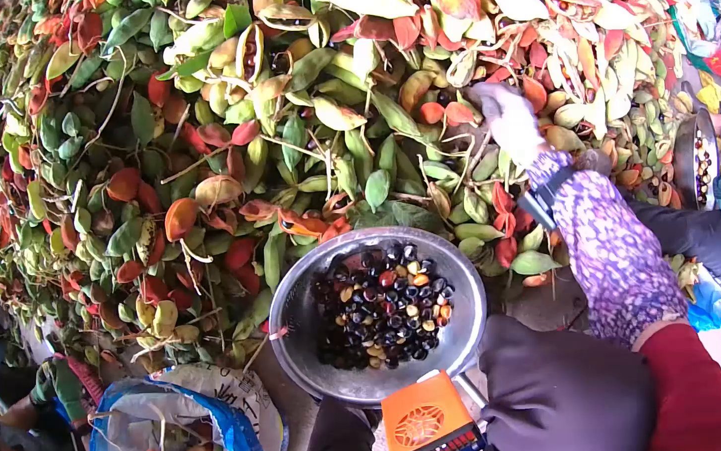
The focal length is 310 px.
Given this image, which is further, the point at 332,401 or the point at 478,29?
the point at 332,401

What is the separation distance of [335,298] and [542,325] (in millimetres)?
489

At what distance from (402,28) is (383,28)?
2.6 centimetres

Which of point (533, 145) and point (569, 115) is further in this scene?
point (569, 115)

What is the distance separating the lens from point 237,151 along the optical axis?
1.441 feet

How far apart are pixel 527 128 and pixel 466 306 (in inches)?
12.13

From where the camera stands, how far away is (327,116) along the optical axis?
421 mm

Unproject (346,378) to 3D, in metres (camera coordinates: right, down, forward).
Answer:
(-0.034, 0.287, 0.530)

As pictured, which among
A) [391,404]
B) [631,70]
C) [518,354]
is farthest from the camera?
[631,70]

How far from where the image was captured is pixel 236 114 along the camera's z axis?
0.398 metres

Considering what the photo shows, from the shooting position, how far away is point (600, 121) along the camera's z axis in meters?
0.406

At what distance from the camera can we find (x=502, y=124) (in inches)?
14.83

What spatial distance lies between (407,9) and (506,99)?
0.614 feet

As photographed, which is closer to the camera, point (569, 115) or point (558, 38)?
point (558, 38)

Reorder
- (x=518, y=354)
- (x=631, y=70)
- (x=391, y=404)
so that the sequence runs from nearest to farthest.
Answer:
1. (x=518, y=354)
2. (x=391, y=404)
3. (x=631, y=70)

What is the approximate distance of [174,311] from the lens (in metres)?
0.428

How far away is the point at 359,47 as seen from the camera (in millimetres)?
361

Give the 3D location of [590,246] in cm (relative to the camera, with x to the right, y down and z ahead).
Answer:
(26.2, 2.3, 27.8)

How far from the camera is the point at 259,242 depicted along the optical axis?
0.521 meters

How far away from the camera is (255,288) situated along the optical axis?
548 mm

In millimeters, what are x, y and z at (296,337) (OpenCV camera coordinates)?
(-113, 189, 493)

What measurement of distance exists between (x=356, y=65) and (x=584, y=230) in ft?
1.203

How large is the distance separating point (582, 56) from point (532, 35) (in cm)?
9.6
